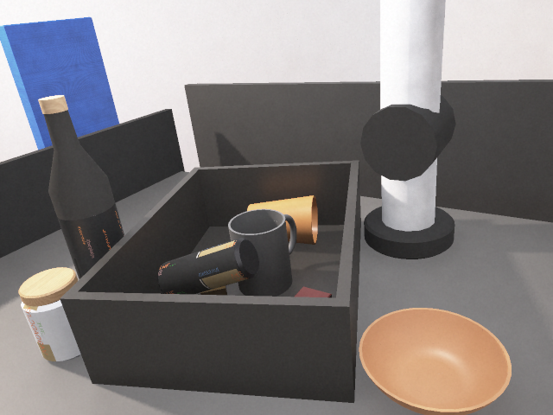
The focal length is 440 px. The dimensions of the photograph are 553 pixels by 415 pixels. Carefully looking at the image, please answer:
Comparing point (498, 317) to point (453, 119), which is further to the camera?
point (453, 119)

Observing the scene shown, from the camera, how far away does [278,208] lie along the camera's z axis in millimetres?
716

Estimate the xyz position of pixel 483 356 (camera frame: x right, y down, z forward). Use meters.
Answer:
(0.214, 0.154, 0.453)

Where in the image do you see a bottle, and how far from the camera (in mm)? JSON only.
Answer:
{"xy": [79, 191], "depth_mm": 559}

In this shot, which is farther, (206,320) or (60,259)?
(60,259)

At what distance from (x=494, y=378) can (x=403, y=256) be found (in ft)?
0.856

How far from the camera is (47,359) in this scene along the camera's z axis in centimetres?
54.5

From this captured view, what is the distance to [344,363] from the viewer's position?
425 millimetres

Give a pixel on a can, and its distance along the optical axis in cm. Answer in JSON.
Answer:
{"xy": [209, 268], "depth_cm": 55.0}

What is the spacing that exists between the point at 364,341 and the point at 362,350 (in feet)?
0.046

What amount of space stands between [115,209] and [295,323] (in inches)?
12.91

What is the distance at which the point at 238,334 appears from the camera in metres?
0.435

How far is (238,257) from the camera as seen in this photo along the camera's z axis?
1.755 ft

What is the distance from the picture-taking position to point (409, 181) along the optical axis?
647mm

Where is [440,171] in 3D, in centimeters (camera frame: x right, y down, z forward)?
(33.1, -7.2, 88.7)

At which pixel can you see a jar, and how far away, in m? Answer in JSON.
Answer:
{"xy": [50, 313], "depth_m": 0.515}

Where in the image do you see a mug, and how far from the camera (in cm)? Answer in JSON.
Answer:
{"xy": [267, 250], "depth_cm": 58.7}

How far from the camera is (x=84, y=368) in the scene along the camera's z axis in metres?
0.534

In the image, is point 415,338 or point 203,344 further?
point 415,338

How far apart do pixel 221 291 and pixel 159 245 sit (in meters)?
0.127

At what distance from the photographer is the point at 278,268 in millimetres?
606
